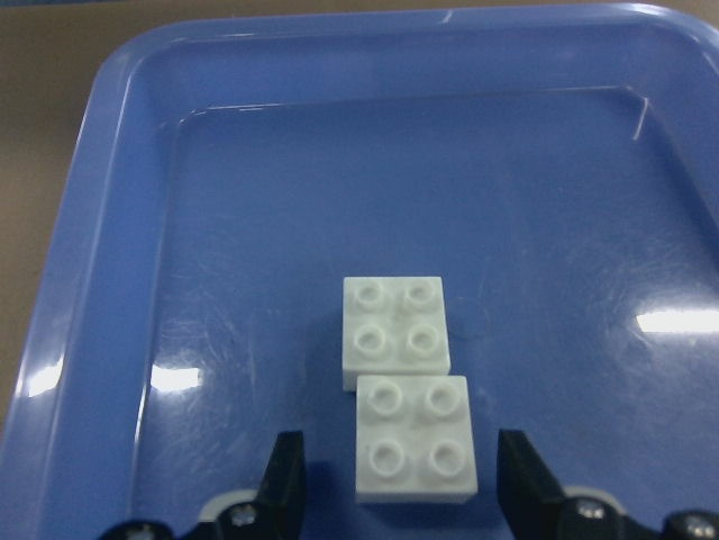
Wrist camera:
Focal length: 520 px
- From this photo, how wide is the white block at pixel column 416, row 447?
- 1.2 inches
